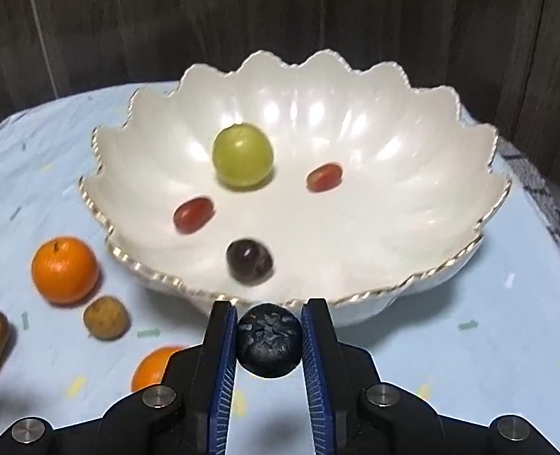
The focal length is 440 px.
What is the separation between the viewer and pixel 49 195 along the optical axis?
343 mm

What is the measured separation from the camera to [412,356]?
231 mm

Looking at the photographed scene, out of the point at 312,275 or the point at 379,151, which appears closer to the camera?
the point at 312,275

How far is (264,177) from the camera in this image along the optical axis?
0.34 metres

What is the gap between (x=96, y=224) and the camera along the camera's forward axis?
31.8 centimetres

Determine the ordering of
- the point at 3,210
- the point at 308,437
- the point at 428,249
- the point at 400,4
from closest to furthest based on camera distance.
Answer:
the point at 308,437 < the point at 428,249 < the point at 3,210 < the point at 400,4

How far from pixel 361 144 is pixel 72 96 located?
36.4 cm

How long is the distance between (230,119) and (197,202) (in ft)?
0.36

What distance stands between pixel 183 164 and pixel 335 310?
0.21 meters

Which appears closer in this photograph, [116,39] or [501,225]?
[501,225]

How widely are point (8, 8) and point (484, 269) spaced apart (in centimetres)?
58.1

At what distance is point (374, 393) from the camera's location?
0.08 metres

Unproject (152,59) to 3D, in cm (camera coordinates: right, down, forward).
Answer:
(-18.1, -23.7, 56.6)

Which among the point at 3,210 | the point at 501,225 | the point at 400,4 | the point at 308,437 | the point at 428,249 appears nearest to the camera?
the point at 308,437

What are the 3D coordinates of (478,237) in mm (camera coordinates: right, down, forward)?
(100, 6, 202)

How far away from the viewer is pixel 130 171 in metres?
0.30

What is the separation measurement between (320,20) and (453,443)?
709mm

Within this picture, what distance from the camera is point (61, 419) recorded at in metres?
0.20

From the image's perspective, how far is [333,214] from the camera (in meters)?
0.31

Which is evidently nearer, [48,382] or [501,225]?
[48,382]

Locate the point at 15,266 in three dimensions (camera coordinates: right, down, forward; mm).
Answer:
(-198, 32, 283)

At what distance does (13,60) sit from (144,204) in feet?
1.17

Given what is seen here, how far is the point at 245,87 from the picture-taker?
0.38 meters
